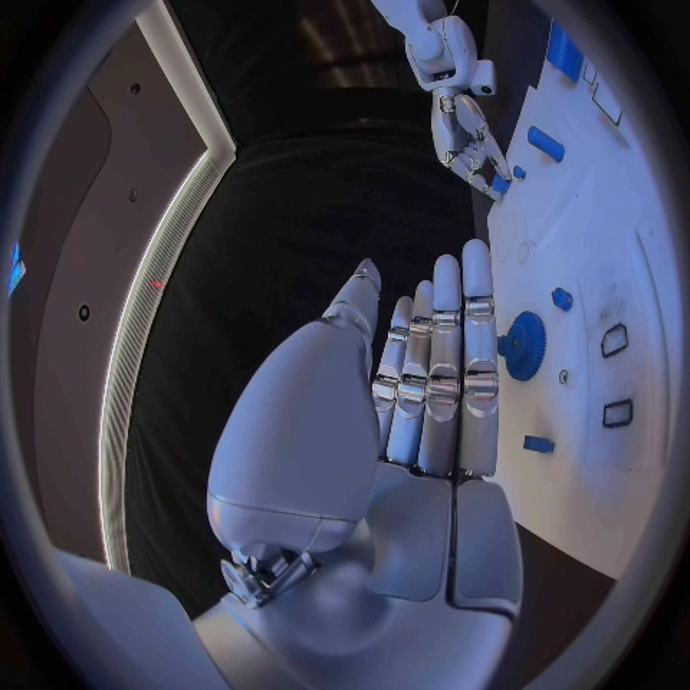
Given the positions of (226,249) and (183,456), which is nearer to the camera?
(183,456)

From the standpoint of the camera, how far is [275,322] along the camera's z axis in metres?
0.67

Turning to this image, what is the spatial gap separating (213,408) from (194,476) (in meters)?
0.27

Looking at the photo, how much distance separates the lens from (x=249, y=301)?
2.358 feet

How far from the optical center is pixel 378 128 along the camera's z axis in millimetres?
823

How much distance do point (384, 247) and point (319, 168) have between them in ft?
1.78

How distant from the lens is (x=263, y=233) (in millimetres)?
795

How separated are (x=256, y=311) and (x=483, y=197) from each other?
76.7cm

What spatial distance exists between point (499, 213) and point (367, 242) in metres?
0.47

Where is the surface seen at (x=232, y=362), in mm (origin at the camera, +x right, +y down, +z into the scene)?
(-445, 54, 672)

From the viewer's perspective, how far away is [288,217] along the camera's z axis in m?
0.78

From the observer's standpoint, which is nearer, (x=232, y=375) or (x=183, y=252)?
(x=232, y=375)

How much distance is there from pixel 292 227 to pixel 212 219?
27.87 inches

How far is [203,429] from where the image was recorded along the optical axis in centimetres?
63.8

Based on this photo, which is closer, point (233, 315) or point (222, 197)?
point (233, 315)

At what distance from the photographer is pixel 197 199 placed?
1.03 meters

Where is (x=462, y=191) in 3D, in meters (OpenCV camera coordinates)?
(0.482, -0.521, 0.650)

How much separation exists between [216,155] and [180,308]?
107.8cm

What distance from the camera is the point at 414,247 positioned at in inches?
24.65

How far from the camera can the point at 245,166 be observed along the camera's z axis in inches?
41.23

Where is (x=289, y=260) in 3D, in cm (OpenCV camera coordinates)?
(-22.9, -26.3, 71.8)
